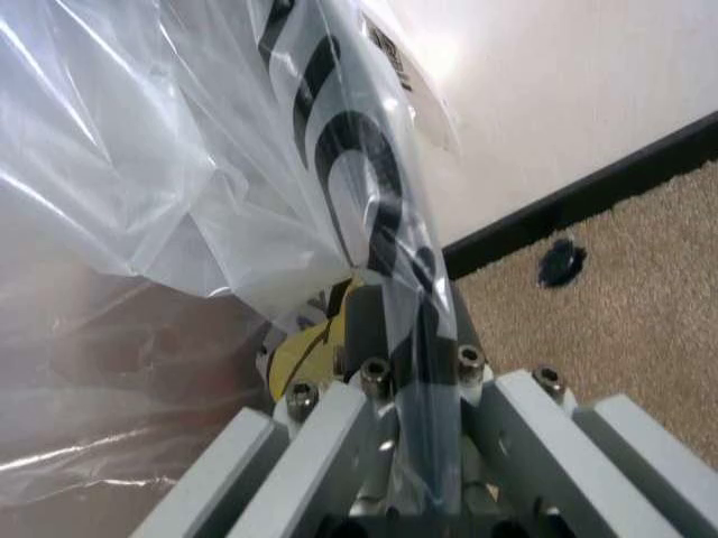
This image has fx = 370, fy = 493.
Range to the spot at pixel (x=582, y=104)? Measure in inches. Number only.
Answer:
15.1
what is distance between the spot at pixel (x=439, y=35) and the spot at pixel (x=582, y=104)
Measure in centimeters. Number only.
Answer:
16.8
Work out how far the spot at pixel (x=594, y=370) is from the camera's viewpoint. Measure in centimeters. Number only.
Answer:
38.1
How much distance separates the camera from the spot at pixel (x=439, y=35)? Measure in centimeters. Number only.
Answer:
35.4
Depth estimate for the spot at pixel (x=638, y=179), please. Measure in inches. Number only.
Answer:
16.7
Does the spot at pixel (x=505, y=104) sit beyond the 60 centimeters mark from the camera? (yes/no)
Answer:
No
